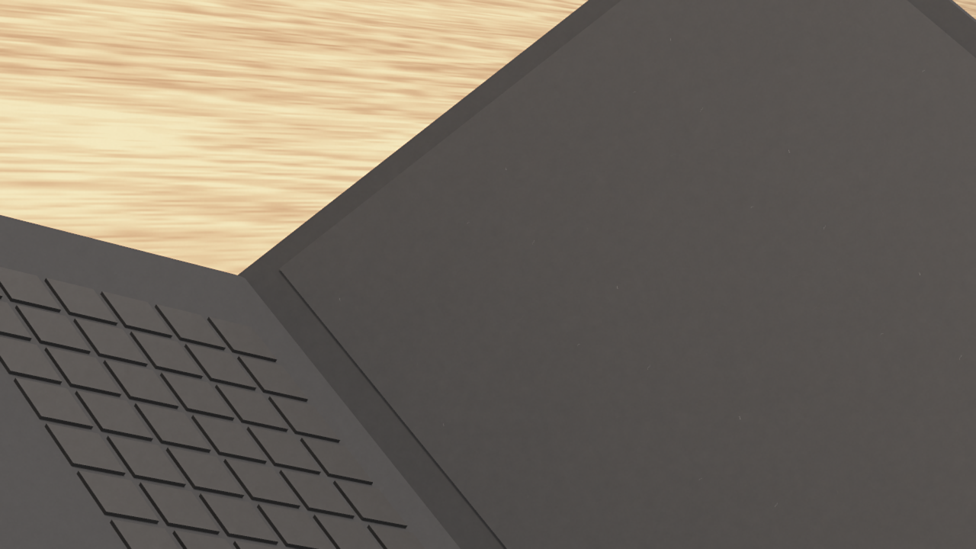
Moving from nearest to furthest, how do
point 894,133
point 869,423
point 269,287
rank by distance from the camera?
point 869,423 → point 894,133 → point 269,287

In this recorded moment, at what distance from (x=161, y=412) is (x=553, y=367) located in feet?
0.379

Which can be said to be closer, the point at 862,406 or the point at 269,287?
the point at 862,406

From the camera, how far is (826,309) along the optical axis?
2.638ft

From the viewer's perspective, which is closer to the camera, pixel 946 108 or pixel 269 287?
pixel 946 108

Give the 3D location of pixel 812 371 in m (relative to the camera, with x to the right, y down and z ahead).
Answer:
(0.085, 0.026, 0.794)

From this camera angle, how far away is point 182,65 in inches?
42.29

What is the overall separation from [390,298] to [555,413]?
2.84 inches

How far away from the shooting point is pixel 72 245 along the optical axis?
84.0 centimetres

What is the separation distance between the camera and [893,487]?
76.5cm

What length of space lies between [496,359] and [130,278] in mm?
104

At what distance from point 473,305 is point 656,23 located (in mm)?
104

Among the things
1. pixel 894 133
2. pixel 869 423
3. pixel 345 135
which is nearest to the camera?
pixel 869 423

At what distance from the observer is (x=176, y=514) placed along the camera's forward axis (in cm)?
72.7

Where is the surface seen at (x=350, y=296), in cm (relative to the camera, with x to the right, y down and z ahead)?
(-4.0, 0.6, 87.1)

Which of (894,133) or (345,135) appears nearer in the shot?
(894,133)

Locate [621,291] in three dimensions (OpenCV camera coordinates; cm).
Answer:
(3.7, 0.5, 83.4)

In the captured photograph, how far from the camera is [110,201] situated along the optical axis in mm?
921

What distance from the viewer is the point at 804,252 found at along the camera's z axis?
2.683 feet

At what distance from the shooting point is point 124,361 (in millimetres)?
791

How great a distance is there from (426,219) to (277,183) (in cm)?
15.4

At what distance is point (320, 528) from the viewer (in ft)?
2.520

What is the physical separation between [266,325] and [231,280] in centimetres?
2.3
